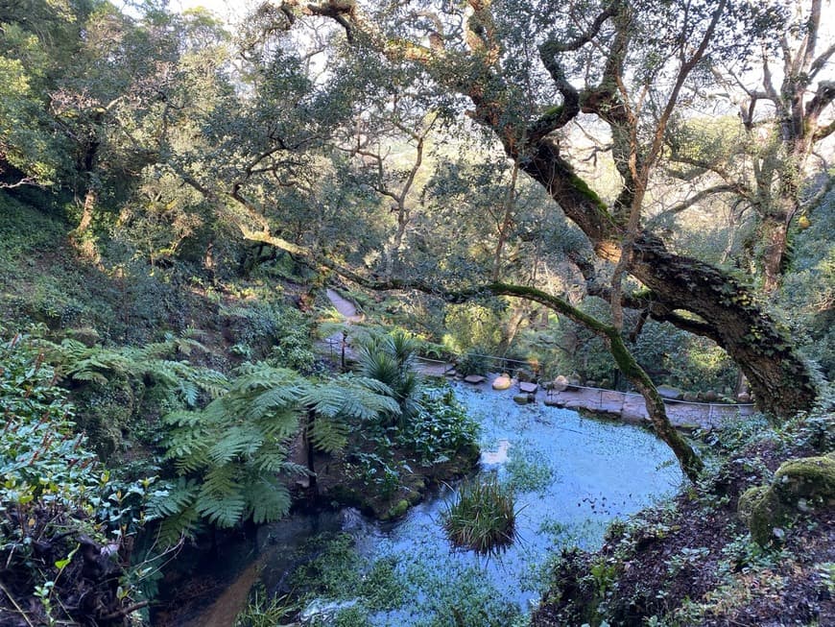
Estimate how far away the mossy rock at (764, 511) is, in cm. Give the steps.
Edge pixels: (744, 492), (772, 539)
Real size ≈ 29.6 cm
Size in pixels = √((772 - 744)² + (539 - 492)²) = 55 px
Focal length ≈ 450 px
Distance = focal length × real size / size in pixels = 450 × 29.6 / 55 = 242.2 cm
